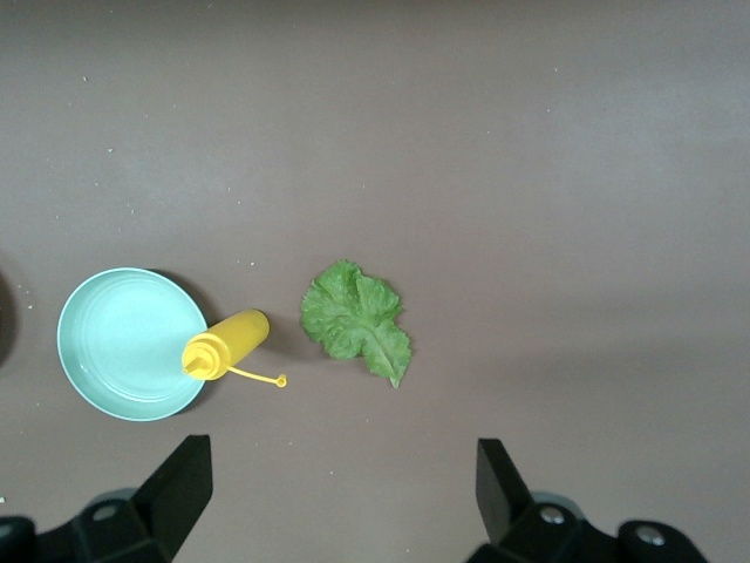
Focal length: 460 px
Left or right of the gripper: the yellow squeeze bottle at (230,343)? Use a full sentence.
Compared with the jaws, the yellow squeeze bottle at (230,343) is off to the left.
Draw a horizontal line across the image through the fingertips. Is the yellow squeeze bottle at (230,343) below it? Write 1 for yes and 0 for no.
0.
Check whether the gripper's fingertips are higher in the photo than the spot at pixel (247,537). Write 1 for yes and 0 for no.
1.
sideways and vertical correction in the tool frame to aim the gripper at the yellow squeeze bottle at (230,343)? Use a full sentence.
To line the gripper up with the yellow squeeze bottle at (230,343) in its own frame, it should move 0.134 m left and 0.033 m down.
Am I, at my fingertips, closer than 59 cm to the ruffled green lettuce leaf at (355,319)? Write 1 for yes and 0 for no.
1
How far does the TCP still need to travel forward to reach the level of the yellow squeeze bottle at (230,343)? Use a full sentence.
To be level with the yellow squeeze bottle at (230,343), the gripper must still advance 0.289 m.
